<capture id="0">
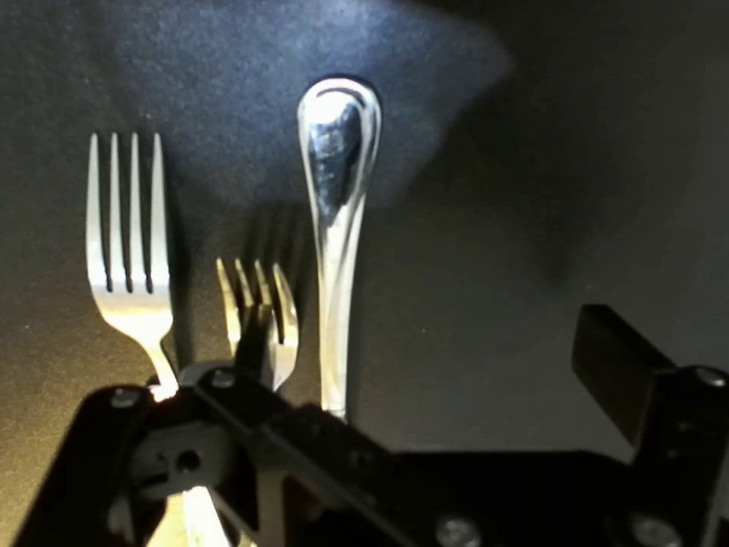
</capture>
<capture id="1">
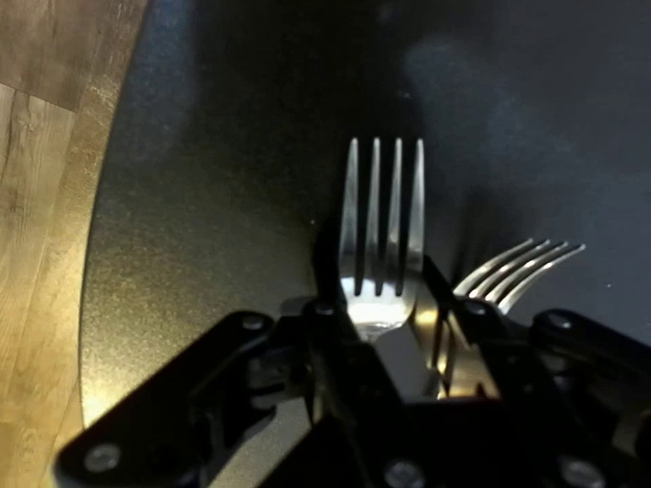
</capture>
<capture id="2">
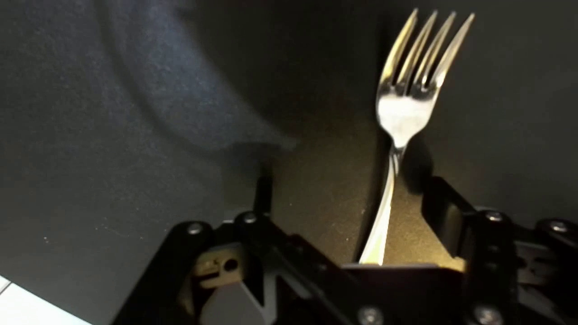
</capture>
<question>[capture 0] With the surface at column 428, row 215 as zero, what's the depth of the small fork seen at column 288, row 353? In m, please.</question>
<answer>0.026</answer>
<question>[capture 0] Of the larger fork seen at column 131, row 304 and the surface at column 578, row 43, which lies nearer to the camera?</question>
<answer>surface at column 578, row 43</answer>
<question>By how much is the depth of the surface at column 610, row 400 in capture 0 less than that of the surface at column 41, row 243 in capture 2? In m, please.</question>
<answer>0.040</answer>
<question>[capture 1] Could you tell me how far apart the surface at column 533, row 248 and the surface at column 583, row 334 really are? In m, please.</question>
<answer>0.062</answer>
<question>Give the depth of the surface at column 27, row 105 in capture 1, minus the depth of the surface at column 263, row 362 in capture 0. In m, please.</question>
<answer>0.716</answer>
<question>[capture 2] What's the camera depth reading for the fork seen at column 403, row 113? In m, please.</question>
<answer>0.147</answer>
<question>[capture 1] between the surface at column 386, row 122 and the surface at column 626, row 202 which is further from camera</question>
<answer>surface at column 626, row 202</answer>
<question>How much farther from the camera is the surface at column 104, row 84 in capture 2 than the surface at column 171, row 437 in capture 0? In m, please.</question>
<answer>0.037</answer>
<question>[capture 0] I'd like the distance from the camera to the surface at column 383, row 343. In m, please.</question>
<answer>0.194</answer>
